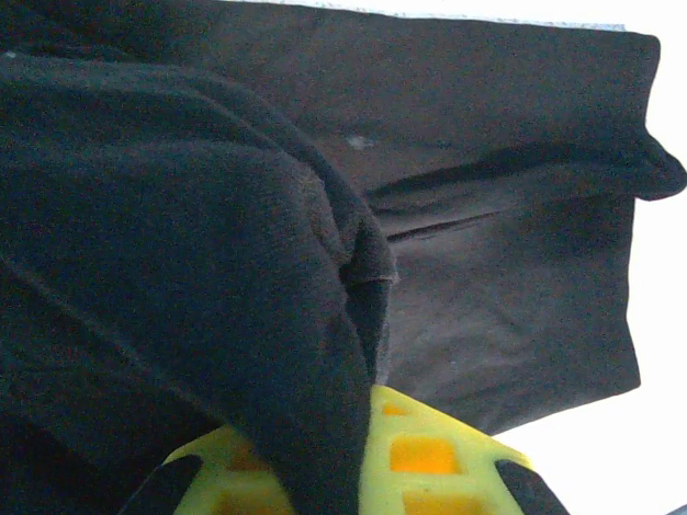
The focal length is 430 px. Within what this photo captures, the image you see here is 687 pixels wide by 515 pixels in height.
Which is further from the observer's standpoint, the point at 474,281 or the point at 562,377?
the point at 562,377

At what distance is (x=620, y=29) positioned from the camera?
289 mm

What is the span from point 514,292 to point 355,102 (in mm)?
152

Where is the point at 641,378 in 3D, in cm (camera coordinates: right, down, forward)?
(22.8, 9.3, 32.5)

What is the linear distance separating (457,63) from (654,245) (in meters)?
0.213

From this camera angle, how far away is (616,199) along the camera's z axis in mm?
292

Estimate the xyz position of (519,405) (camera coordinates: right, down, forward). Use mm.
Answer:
(115, 97, 277)

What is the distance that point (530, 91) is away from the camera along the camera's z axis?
0.264 metres

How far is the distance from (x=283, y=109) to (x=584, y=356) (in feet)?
0.839

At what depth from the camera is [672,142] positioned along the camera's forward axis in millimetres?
319

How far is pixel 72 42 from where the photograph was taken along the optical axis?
170 millimetres

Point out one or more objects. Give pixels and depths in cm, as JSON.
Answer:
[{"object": "t-shirt", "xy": [495, 212], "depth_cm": 25.6}]

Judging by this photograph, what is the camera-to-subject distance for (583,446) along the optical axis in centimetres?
30.8

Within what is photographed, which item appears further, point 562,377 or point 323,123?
point 562,377

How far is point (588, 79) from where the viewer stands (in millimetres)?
278

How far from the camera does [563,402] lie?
29.2 cm

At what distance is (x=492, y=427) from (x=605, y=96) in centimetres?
23.0

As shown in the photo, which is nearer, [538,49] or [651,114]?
[538,49]
